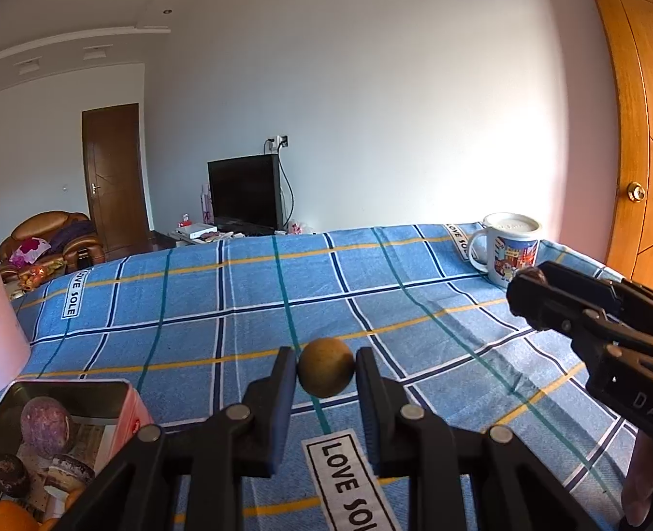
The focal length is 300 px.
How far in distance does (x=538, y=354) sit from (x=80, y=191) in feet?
14.931

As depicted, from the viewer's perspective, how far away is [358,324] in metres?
0.314

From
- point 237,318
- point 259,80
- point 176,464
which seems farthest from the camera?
point 259,80

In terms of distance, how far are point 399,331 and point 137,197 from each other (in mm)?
4497

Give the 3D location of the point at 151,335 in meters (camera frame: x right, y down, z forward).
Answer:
(-0.201, 0.078, 0.290)

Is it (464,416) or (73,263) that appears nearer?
(464,416)

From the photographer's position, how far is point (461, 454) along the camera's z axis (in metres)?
0.062

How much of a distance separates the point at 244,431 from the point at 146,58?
4.907 m

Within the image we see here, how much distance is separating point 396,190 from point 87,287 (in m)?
1.243

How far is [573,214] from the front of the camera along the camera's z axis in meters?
0.802

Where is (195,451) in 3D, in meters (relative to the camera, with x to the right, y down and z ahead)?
(-0.033, 0.046, 0.058)

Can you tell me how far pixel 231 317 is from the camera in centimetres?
32.5

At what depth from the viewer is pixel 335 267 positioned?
403 mm

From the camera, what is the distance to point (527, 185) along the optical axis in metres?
0.904

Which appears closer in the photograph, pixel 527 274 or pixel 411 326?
pixel 527 274

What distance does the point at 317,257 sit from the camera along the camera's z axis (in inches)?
16.17

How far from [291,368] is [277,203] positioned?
156.6cm

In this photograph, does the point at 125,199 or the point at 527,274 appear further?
the point at 125,199

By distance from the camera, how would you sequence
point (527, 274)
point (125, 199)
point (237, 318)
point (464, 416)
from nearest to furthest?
point (527, 274) → point (464, 416) → point (237, 318) → point (125, 199)

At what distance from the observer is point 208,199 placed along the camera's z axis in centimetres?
221.5

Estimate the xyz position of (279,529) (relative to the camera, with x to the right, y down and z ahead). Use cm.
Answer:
(-2.6, 14.3, 11.2)

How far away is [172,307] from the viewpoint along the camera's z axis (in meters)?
0.327

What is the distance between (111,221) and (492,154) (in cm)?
439.5
